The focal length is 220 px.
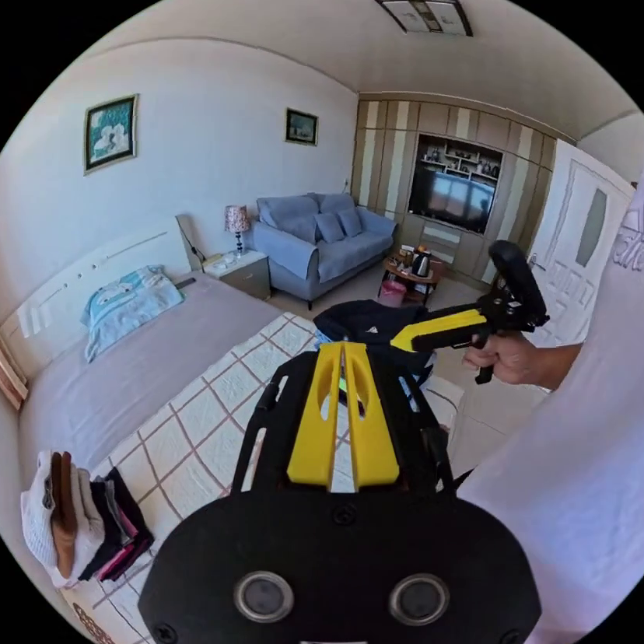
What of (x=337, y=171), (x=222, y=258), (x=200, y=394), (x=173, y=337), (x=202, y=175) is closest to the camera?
(x=200, y=394)

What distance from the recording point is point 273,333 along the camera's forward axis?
45.02 inches

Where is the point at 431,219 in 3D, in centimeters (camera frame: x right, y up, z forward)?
(166.5, 163.7, 295.8)

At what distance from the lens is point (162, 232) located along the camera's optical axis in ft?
5.102

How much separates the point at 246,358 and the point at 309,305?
1350 millimetres

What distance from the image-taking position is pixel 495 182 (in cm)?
216.4

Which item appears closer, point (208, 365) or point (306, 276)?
point (208, 365)

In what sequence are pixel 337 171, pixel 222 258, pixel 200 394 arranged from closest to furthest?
pixel 200 394
pixel 222 258
pixel 337 171

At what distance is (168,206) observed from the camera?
150.4 cm

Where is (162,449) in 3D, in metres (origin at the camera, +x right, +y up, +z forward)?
(-0.619, -0.458, 0.606)

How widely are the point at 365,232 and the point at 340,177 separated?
3.325ft

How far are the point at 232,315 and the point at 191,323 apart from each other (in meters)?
0.270

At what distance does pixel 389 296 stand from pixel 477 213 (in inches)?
86.65

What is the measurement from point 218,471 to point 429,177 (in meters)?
3.985

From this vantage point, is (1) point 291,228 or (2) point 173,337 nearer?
(2) point 173,337

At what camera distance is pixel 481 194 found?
2.380 meters

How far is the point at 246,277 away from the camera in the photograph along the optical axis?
2.087m

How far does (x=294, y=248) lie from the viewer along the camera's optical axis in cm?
186.1

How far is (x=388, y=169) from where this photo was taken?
9.530ft

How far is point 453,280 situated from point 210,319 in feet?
11.381

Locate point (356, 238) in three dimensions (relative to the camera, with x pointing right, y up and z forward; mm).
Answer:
(466, 1165, 2897)

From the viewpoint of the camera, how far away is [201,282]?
164.3 centimetres

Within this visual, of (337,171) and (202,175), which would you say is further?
(337,171)
